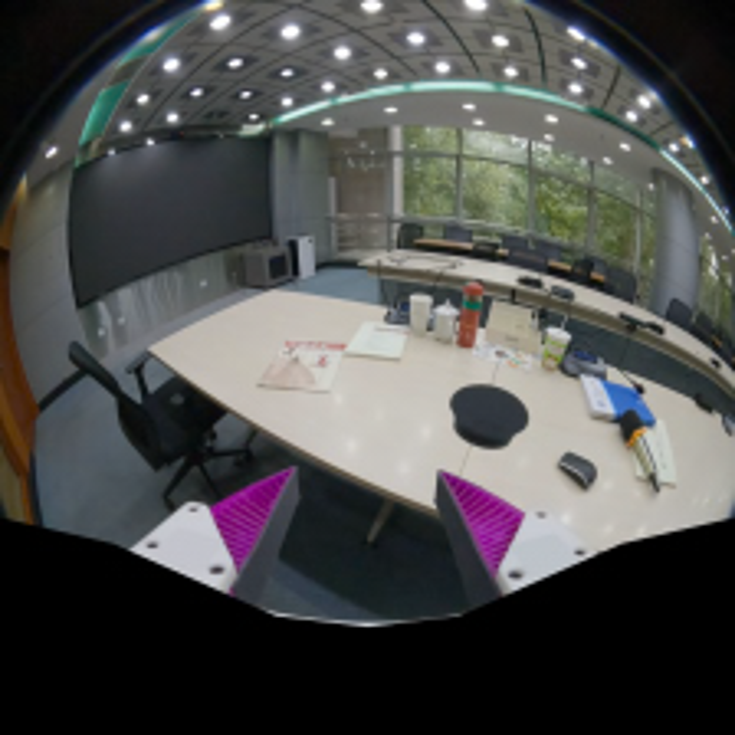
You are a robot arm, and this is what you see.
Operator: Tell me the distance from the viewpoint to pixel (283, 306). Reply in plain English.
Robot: I'd estimate 136.8 cm.
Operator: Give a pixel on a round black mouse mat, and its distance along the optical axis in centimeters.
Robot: (487, 415), 65.6 cm
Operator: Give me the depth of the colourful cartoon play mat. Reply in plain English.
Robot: I can't find the colourful cartoon play mat in this picture.
